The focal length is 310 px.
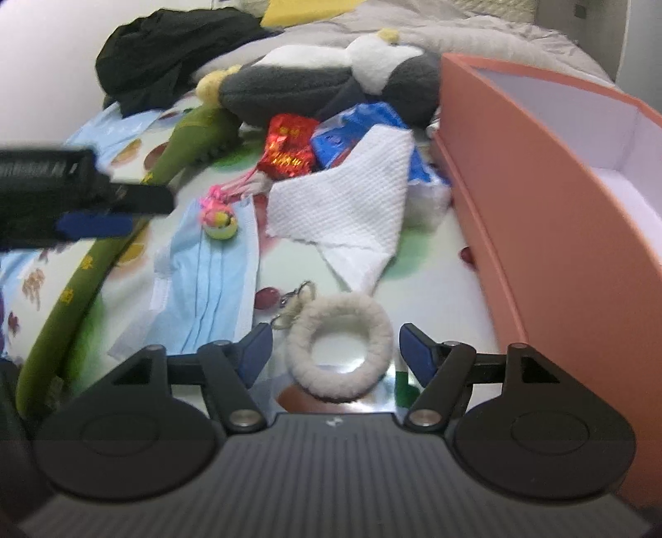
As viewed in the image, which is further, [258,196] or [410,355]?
[258,196]

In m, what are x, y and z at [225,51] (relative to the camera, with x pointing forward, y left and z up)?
(0.608, 0.277, 0.516)

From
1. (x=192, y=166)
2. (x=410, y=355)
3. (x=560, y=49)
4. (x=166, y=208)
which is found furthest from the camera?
(x=560, y=49)

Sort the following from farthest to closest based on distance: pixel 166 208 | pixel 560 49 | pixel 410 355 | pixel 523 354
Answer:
pixel 560 49 > pixel 166 208 > pixel 410 355 > pixel 523 354

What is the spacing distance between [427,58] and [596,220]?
0.309m

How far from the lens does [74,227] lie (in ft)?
0.478

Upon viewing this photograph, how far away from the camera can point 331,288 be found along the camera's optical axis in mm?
210

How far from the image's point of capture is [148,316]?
20.3cm

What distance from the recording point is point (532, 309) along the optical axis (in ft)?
0.434

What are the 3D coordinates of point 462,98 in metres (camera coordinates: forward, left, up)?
(0.207, -0.101, 0.126)

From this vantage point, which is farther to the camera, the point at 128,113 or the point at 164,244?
the point at 128,113

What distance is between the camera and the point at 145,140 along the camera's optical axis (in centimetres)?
43.9

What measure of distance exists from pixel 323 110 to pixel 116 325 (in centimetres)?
30.1

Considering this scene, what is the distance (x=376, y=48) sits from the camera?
0.303 metres

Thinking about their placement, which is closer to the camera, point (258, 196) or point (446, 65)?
point (446, 65)

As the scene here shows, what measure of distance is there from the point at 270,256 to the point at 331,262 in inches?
1.99

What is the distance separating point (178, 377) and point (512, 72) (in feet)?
1.169

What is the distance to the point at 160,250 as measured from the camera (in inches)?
9.46

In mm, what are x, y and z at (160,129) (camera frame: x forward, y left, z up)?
(456, 318, 230)

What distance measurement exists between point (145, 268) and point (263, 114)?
0.206 metres

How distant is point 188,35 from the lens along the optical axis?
54.2 centimetres

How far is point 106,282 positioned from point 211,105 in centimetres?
23.5

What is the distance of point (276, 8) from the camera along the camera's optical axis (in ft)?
4.245
